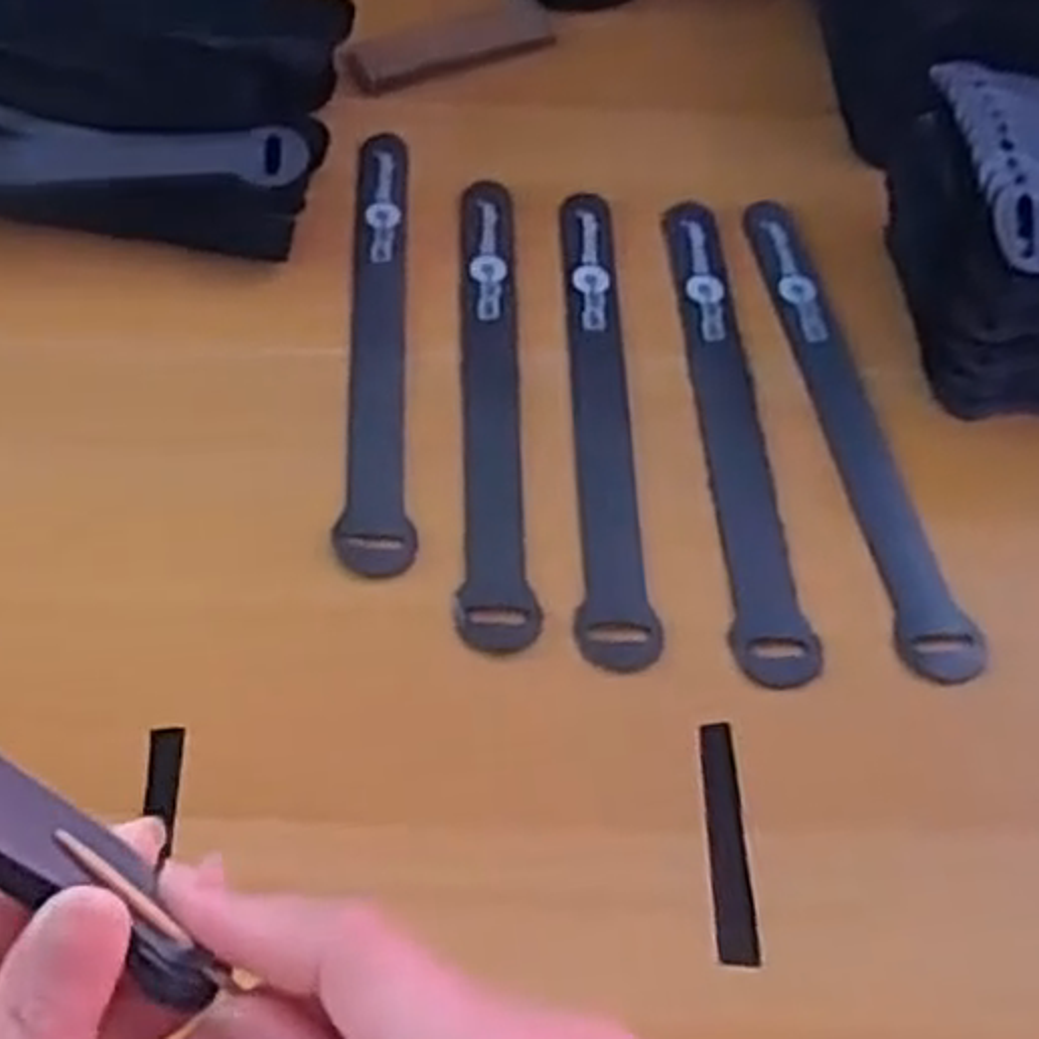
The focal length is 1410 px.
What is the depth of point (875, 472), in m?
0.475
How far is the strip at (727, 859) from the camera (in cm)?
39.2
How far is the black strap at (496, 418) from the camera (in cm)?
48.3
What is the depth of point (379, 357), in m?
0.497
